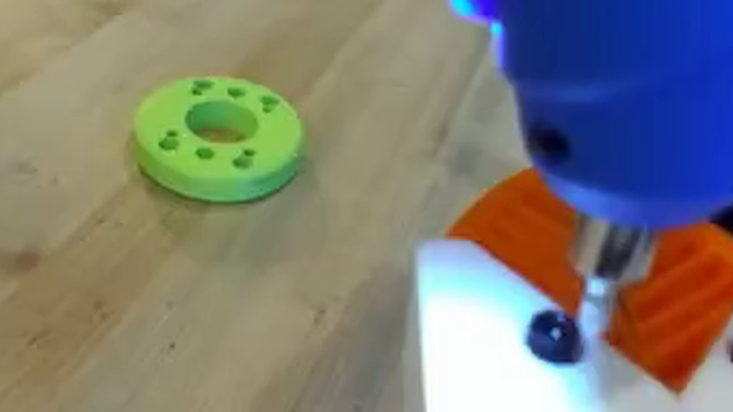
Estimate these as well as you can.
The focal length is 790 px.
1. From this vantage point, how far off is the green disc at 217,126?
Approximately 433 millimeters.
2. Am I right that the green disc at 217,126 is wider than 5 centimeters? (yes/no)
yes
